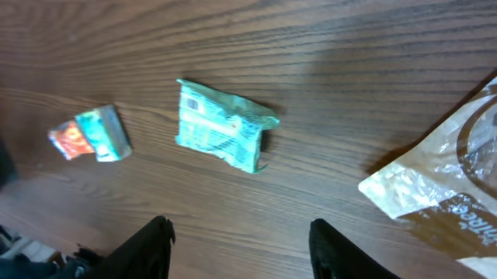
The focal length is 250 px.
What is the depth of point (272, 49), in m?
0.233
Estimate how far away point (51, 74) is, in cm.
36.3
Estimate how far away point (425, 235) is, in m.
0.223
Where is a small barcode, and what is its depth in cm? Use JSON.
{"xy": [192, 104], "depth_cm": 26.2}
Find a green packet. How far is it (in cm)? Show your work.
Location: (225, 121)
Endpoints: (211, 153), (231, 94)
Size in the image = sqrt((231 - 211)**2 + (153 - 94)**2) = 62 px
Physical size ~ 6.5 cm
Distance = focal length * physical size / size in the image = 250 * 6.5 / 62 = 26.2 cm
